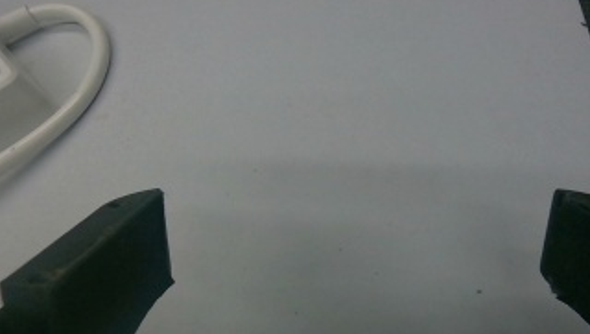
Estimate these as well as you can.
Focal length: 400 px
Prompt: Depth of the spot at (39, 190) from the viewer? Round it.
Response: 16 centimetres.

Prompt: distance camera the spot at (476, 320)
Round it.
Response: 11 centimetres.

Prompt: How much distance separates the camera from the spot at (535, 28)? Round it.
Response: 16 centimetres.

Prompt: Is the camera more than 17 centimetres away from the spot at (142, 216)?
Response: No.

